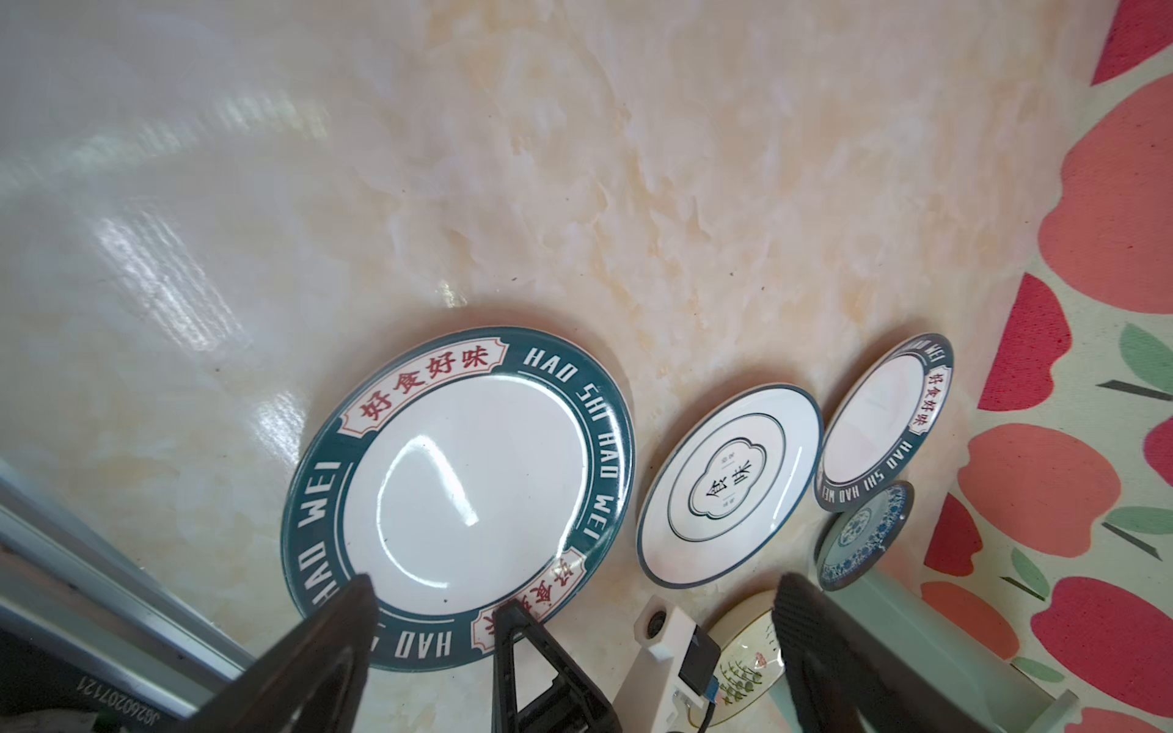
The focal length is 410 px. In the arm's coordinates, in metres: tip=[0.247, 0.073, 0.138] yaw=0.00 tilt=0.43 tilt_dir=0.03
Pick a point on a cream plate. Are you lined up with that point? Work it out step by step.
Cream plate: at (730, 482)
Spot straight below the gripper: (465, 363)
Offset right in the image: about 0.200 m
Offset up in the image: about -0.144 m
Image right, in the arm's axes = (cos(yaw), sin(yaw)) = (cos(0.00), sin(0.00)) = (1.000, 0.000)
Image up, in the arm's axes = (-sin(yaw), cos(yaw)) = (0.000, 1.000)
Move = offset right * image right + offset up * image up = 0.200 * (1.000, 0.000) + (-0.144) * (0.000, 1.000) = (0.200, -0.144) m
New position = tip + move = (0.247, 0.073) + (0.200, -0.144) = (0.447, -0.071) m
Length of the move = sqrt(0.200^2 + (-0.144)^2) = 0.246 m
Lined up (within 0.02 m)? 0.246 >= 0.02, so no
